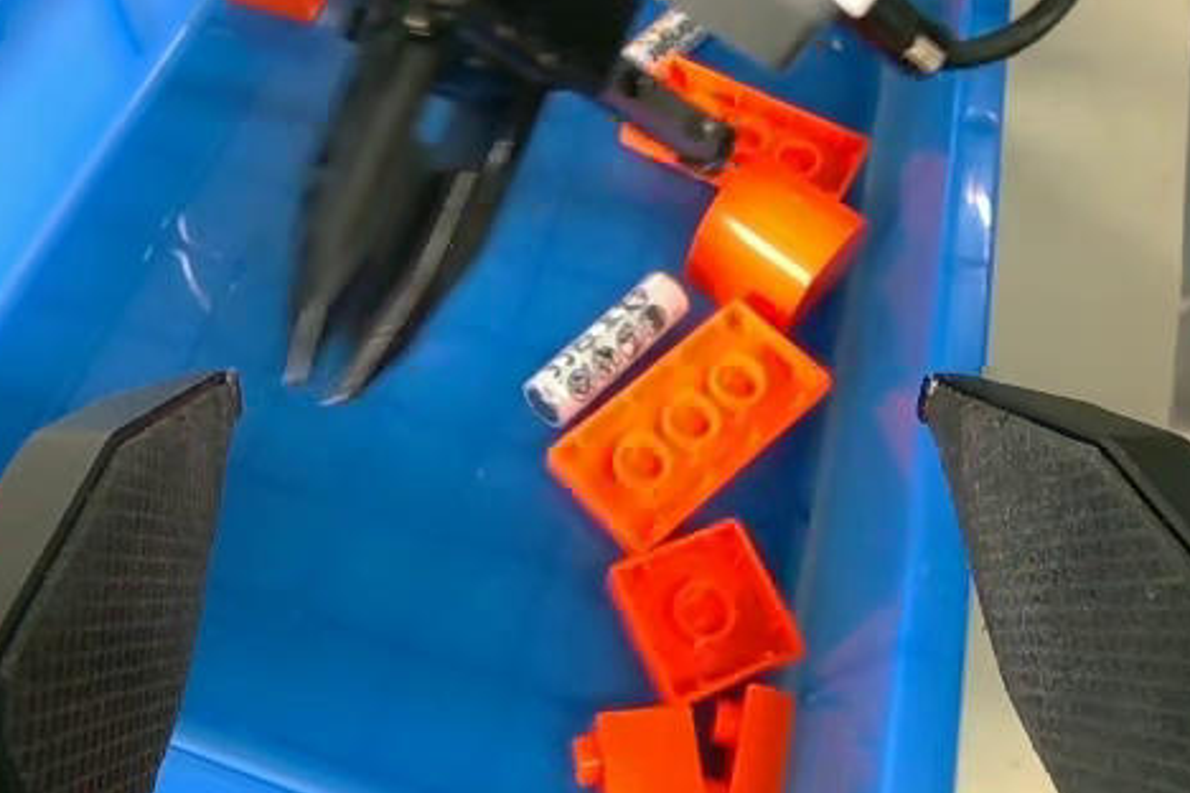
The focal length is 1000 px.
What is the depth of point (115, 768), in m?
0.070
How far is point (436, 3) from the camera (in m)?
0.164
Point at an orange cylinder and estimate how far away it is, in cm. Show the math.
Location: (776, 242)
Opposite edges: (744, 297), (807, 184)
Size in pixels = √((807 − 744)² + (297 − 184)²) = 129 px
Real size ≈ 3.1 cm
Distance from the camera = focal length × real size ÷ size in pixels = 1000 × 3.1 ÷ 129 = 24.0 cm
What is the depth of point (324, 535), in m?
0.222
